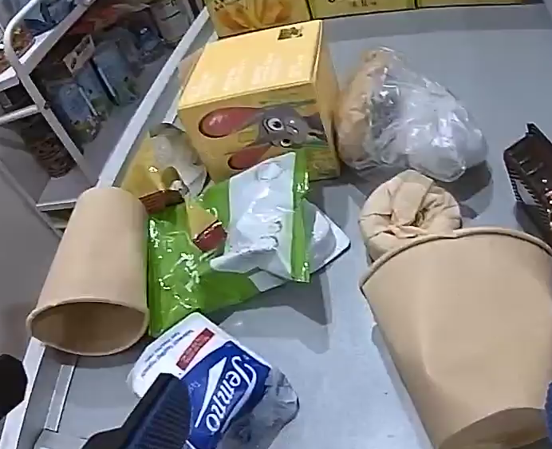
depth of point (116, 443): 8.6cm
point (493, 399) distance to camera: 14.9cm
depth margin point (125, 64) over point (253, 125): 61.3cm
